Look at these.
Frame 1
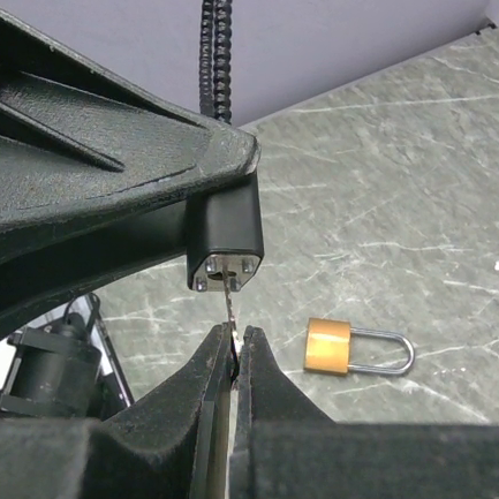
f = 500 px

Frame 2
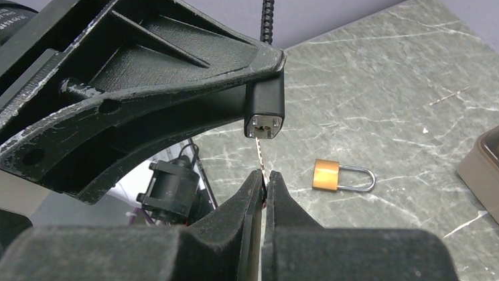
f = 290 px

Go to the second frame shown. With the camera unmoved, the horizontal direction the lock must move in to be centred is left.
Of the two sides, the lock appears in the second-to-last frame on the right.
